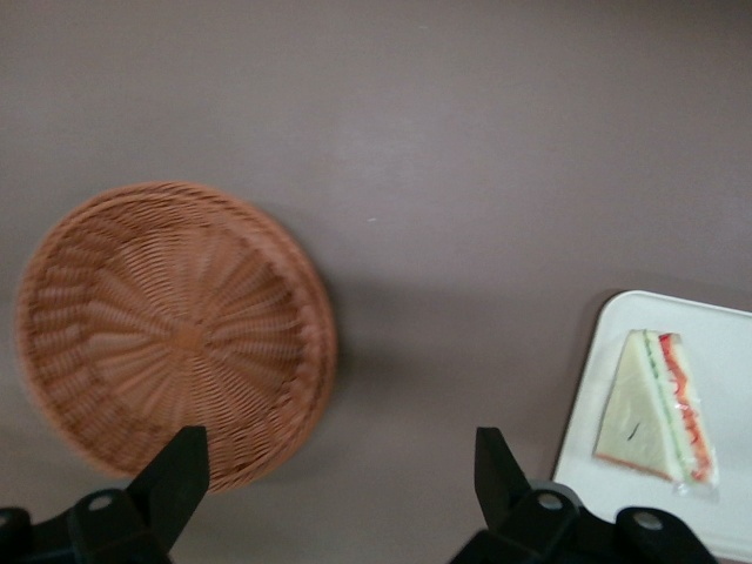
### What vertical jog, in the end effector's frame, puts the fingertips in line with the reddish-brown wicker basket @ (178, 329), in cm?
3.8 down

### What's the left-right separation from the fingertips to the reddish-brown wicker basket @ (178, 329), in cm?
18.8 left

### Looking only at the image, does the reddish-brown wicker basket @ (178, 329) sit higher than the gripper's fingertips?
yes

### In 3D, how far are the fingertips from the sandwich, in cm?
43.6

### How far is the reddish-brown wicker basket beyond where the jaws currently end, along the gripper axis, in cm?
29.2

